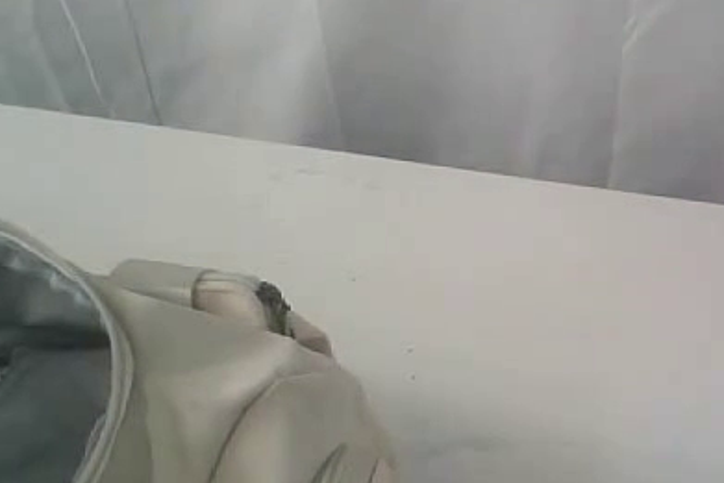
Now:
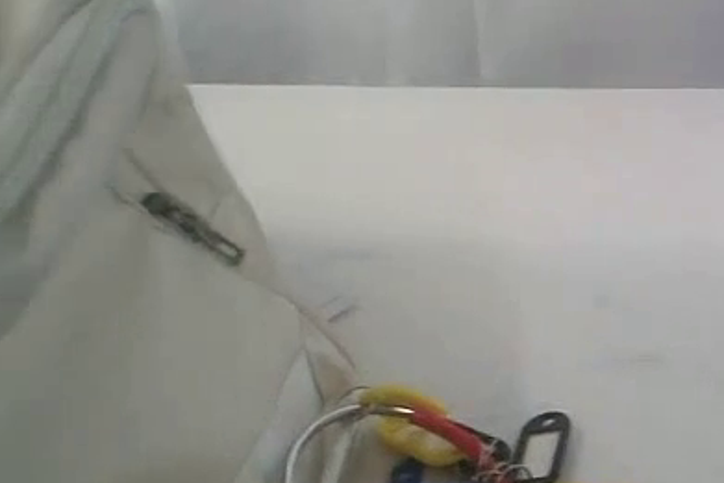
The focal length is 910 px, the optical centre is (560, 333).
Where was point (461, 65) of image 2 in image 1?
[595, 140]
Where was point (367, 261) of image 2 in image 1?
[485, 450]
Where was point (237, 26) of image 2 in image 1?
[385, 78]
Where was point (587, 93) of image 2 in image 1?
[713, 207]
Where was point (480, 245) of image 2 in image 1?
[586, 439]
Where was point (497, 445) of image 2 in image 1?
out of view
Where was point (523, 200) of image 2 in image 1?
[631, 376]
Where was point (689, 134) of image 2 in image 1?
out of view
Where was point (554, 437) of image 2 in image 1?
out of view
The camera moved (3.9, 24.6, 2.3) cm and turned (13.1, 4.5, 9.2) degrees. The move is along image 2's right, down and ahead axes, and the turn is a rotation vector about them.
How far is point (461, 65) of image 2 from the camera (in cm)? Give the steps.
In image 1: (595, 140)
Lens distortion: small
Corrected for the turn = (595, 140) rotated by (-13.1, -4.5, -9.2) degrees = (509, 353)
Shift in y = 353 - 65 = 288 px
Pixels from centre = 353 - 333 = 20 px
Depth = (focal length × move down - pixels from centre × move ahead) / shift = (910 × 24.6 - 20 × 2.3) / 288 = (22386 - 46) / 288 = 22340 / 288 = 77.6 cm
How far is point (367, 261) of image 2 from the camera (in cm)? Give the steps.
In image 1: (485, 450)
Lens distortion: small
Corrected for the turn = (485, 450) rotated by (-13.1, -4.5, -9.2) degrees = (444, 691)
Shift in y = 691 - 261 = 430 px
Pixels from centre = 691 - 333 = 358 px
Depth = (focal length × move down - pixels from centre × move ahead) / shift = (910 × 24.6 - 358 × 2.3) / 430 = (22386 - 823.4) / 430 = 21562.6 / 430 = 50.1 cm
